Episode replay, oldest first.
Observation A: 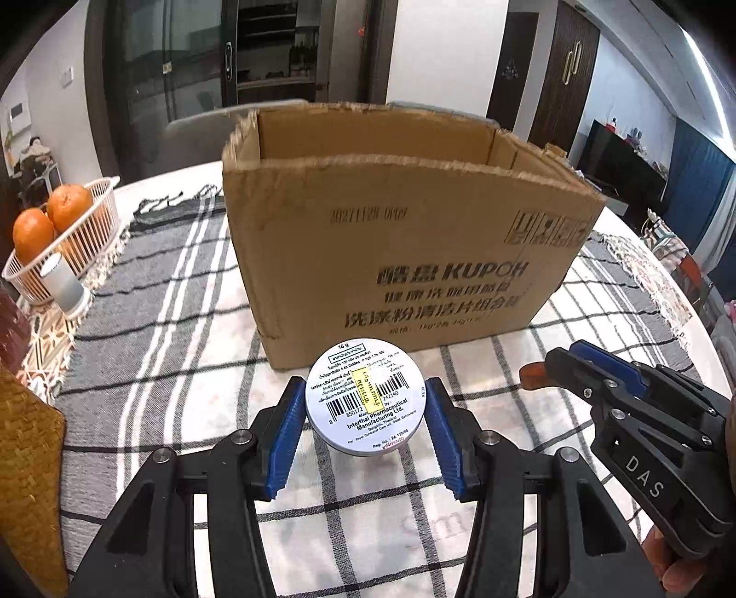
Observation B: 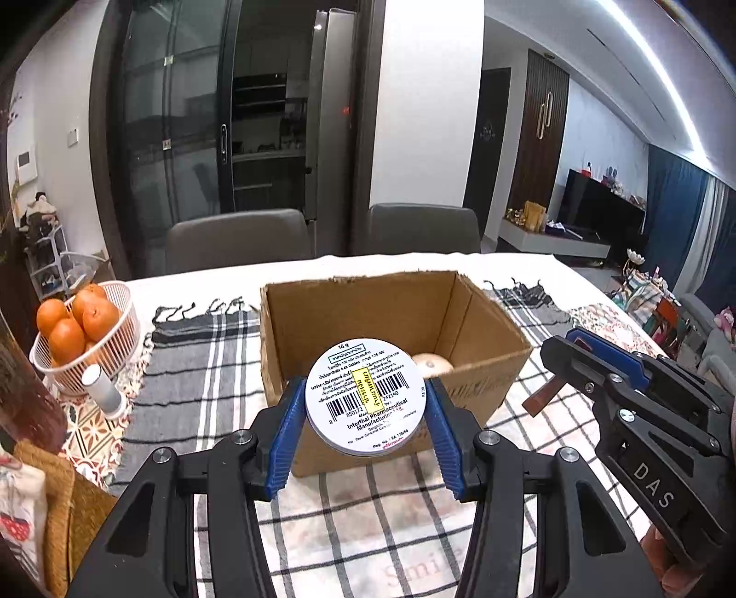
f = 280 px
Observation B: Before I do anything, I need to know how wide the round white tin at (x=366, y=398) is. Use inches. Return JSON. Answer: {"answer_in": 1.9}
